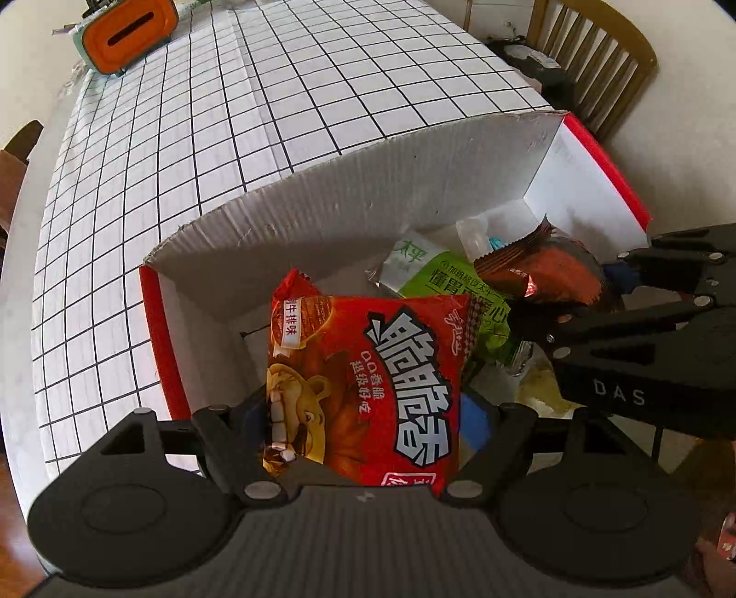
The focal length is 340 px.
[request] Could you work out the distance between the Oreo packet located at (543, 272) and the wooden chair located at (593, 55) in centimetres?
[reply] 101.3 cm
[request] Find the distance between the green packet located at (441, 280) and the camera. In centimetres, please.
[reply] 22.0 cm
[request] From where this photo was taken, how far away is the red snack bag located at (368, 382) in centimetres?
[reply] 12.9 cm
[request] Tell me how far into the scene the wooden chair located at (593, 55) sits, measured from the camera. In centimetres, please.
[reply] 61.2 cm
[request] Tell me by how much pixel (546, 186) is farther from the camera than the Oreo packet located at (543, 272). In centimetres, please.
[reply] 9.3 cm
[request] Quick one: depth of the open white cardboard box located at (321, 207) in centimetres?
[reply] 18.5 cm
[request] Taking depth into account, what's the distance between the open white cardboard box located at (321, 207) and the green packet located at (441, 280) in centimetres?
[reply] 9.0 cm
